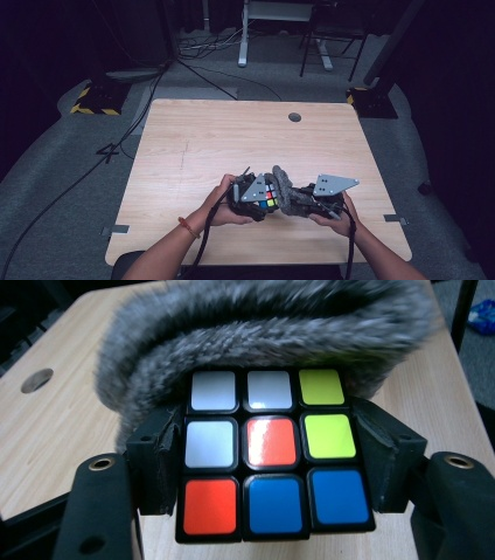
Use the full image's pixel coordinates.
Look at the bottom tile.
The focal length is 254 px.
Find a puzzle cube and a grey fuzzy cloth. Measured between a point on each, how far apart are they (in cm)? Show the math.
Puzzle cube: pixel (271, 455), depth ≈ 8.3 cm
Grey fuzzy cloth: pixel (257, 333), depth ≈ 9.7 cm
Gap across the image ≈ 4.5 cm
Depth gap = 9.7 - 8.3 = 1.4 cm
Distance = √(gap across the image² + depth gap²) = √(4.5² + 1.4²) = 4.7 cm
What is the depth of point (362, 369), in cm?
9.6
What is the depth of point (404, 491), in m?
0.07
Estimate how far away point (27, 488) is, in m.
0.25
